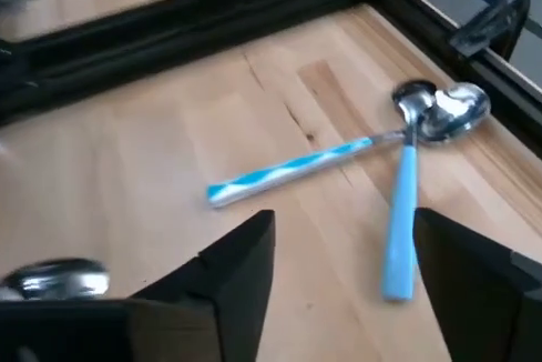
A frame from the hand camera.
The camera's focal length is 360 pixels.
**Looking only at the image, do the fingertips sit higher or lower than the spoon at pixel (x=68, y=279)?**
higher

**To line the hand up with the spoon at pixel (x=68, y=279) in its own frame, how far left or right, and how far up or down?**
13.4cm left, then 6.2cm down

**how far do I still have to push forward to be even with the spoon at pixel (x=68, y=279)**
5.1cm

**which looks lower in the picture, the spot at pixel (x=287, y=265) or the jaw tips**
the spot at pixel (x=287, y=265)

